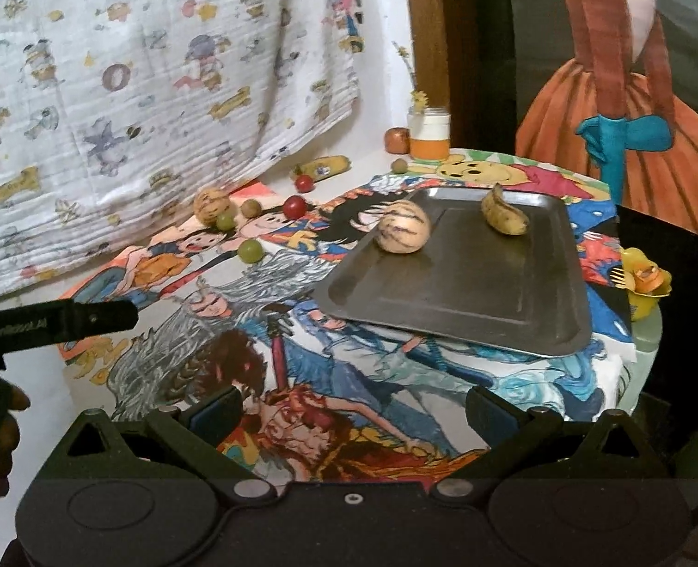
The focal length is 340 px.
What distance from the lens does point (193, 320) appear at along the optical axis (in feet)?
0.86

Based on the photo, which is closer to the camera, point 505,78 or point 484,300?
point 484,300

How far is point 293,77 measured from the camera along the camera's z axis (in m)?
0.49

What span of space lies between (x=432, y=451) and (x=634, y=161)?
0.84 metres

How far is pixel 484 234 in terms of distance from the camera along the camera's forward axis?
0.34 metres

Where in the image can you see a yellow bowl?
[646, 278]

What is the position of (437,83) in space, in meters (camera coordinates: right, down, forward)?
(0.184, -0.425, 0.629)

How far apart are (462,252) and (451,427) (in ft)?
0.63

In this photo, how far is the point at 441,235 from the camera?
35.0 centimetres

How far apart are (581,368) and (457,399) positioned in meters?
0.09

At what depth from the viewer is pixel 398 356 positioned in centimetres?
21.7

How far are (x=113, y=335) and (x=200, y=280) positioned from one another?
10.5cm

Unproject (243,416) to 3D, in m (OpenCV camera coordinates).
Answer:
(-0.061, 0.075, 0.182)

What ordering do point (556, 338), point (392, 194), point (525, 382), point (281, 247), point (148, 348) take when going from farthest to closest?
point (392, 194) → point (281, 247) → point (148, 348) → point (556, 338) → point (525, 382)

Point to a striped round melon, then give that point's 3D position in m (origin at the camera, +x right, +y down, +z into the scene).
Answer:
[403,228], at (0.048, -0.049, 0.301)

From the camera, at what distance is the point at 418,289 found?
0.28 meters

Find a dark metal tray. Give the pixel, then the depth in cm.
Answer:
[489,288], 26.5 cm

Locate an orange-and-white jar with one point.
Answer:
(429, 140)

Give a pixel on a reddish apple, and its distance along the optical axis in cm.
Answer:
(397, 140), 67.8 cm

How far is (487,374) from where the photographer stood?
0.632ft

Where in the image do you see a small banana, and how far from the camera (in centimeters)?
(505, 214), 32.2 centimeters

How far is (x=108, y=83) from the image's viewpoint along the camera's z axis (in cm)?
27.7

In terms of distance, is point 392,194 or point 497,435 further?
point 392,194
